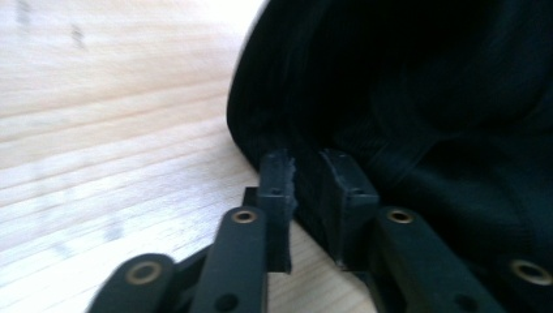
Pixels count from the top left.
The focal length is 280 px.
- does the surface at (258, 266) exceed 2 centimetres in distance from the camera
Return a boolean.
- True
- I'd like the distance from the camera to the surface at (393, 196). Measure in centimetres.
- About 11.0 centimetres.
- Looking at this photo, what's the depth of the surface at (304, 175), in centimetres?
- About 10.4 centimetres.
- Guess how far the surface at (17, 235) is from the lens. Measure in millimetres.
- About 97 millimetres.
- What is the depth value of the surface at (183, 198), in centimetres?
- About 11.6 centimetres.
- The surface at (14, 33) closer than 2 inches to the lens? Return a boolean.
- False
